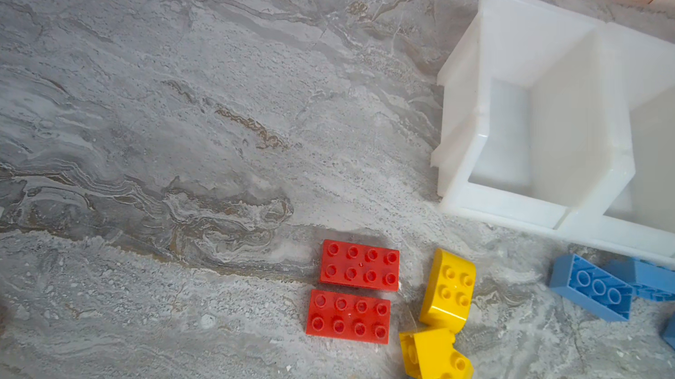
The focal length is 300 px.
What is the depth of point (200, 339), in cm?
23.0
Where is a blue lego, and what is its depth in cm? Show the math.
Position in the image: (582, 282)
Edges: (582, 307), (603, 270)
Span in pixels = √((603 - 582)² + (307 - 270)²) = 43 px
Actual span ≈ 4.0 cm
Distance from the camera = focal length × actual span / span in pixels = 300 × 4.0 / 43 = 27.9 cm
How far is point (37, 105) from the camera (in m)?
0.254
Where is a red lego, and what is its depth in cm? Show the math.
Position in the image: (356, 265)
Edges: (321, 260), (398, 270)
Span in pixels = √((398 - 321)² + (270 - 260)²) = 78 px
Actual span ≈ 6.4 cm
Distance from the camera = focal length × actual span / span in pixels = 300 × 6.4 / 78 = 24.6 cm
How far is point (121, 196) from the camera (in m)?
0.246
